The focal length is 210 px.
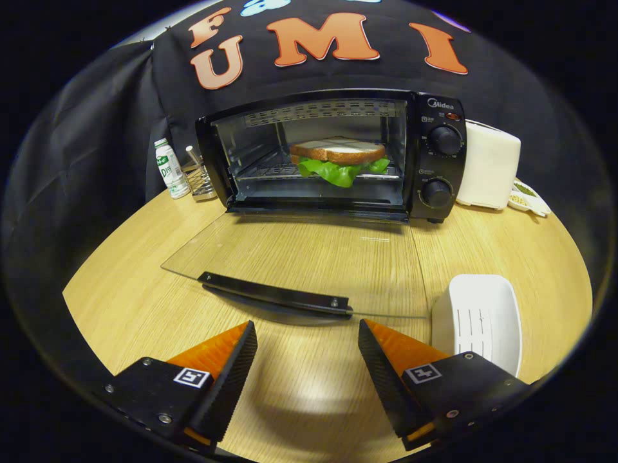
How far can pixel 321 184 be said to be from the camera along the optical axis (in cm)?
28.2

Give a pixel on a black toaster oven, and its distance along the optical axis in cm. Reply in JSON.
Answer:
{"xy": [432, 157], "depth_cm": 17.3}

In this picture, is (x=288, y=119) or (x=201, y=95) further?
(x=201, y=95)

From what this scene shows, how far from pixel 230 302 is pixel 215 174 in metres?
0.193

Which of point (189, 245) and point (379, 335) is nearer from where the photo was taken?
point (379, 335)

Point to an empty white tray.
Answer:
(477,317)

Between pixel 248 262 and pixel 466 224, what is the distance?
0.294 m

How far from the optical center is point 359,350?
0.449 ft

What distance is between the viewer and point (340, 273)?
20.4cm

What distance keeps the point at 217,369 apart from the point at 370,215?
22.3cm

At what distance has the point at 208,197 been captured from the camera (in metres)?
0.389

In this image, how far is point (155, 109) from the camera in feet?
2.091

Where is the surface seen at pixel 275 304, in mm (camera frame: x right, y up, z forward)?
(-27, -67, 158)

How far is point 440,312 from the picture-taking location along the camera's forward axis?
130 mm

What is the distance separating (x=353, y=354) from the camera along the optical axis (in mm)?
135

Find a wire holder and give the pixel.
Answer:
(199,180)

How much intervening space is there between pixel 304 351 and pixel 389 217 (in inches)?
7.17

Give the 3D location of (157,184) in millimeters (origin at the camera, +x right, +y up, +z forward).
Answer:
(-760, 281, 839)

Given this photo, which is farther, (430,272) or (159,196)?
(159,196)

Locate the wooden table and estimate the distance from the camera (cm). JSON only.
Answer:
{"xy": [142, 301], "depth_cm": 19.8}

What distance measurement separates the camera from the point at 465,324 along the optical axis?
97 millimetres

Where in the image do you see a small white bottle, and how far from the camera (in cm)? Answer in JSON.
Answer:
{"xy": [170, 169], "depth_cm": 42.1}

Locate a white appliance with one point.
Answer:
(487,167)
